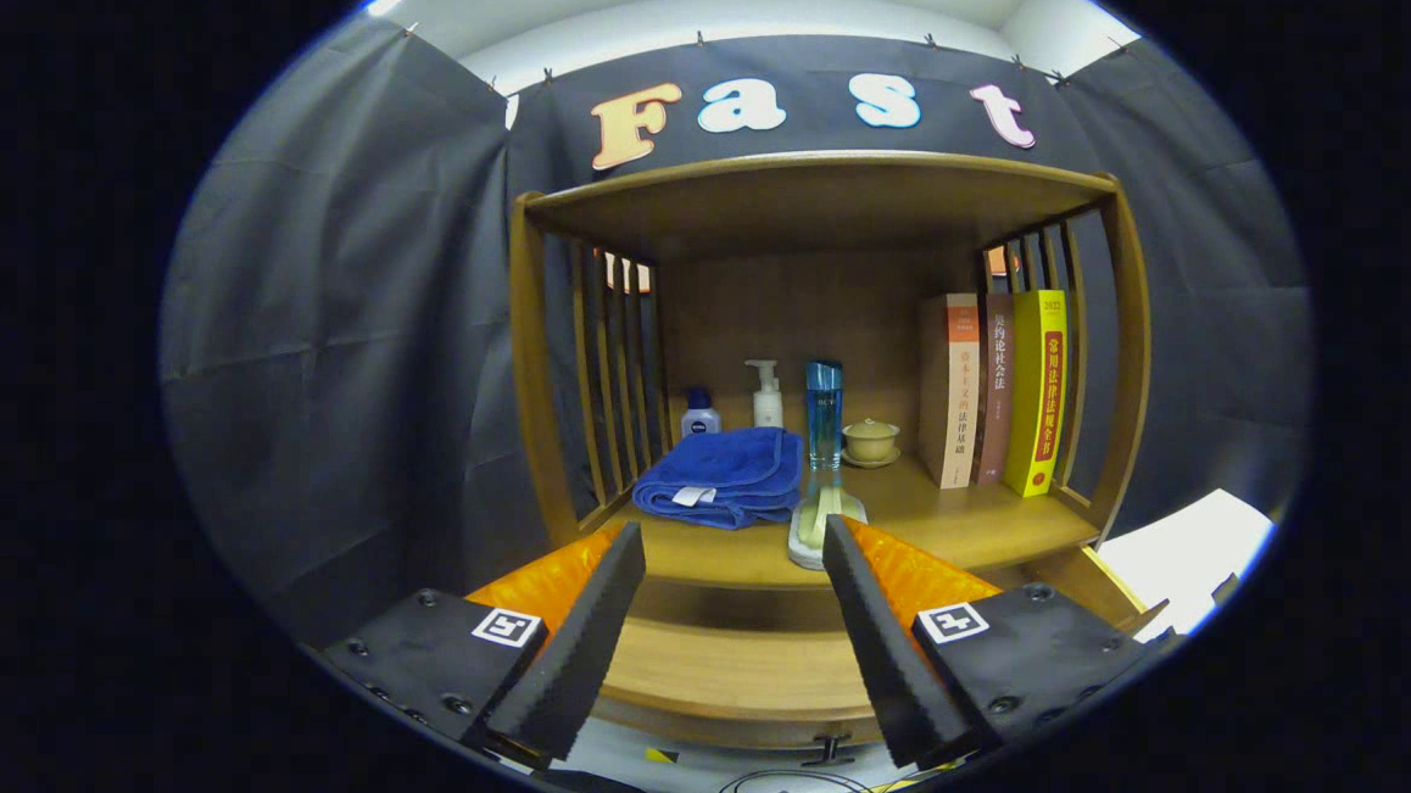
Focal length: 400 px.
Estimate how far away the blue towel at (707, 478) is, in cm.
46.5
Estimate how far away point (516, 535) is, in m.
0.905
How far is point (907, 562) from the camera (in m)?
0.101
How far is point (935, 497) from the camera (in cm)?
42.9
